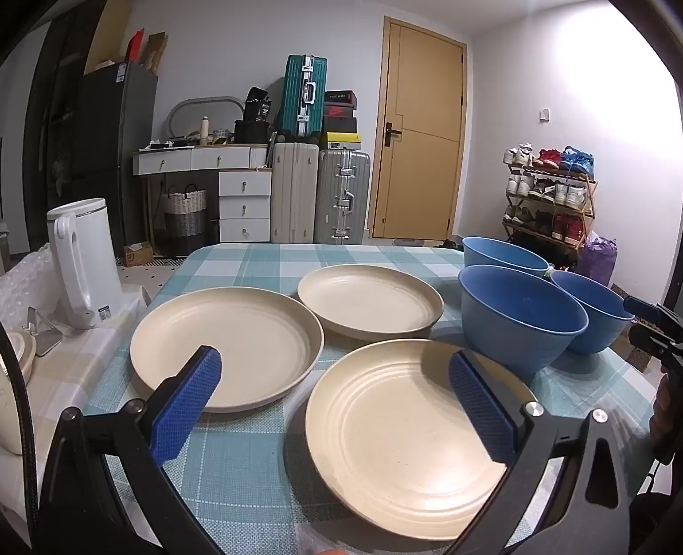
distance from pixel <385, 146> to pixel <459, 136>?
A. 1.42 meters B. 0.85 meters C. 2.38 meters
Answer:
B. 0.85 meters
depth of pixel <173, 148>
A. 0.83 meters B. 1.35 meters
Answer:
B. 1.35 meters
dist pixel <195, 467> to pixel <173, 148>?
A. 0.85 meters B. 1.82 meters
Answer:
B. 1.82 meters
How far is pixel <104, 209> from where the picture was taken?
A. 1.03 meters B. 1.79 meters C. 0.34 meters D. 0.59 meters
Answer:
C. 0.34 meters
1 meter — is pixel <377, 57> closer than that to the camera?
A. Yes B. No
Answer:
B. No
What distance is pixel <258, 364> from the camera at?
A. 0.24 meters B. 0.07 meters C. 0.13 meters D. 0.46 meters
Answer:
A. 0.24 meters
Next: pixel <195, 467> or pixel <385, 146>, which is closer to the camera?
A. pixel <385, 146> B. pixel <195, 467>
Answer:
B. pixel <195, 467>
Estimate the distance from the camera to pixel <459, 136>.
A. 1.14 meters B. 2.27 meters C. 4.51 meters D. 8.98 meters
Answer:
B. 2.27 meters
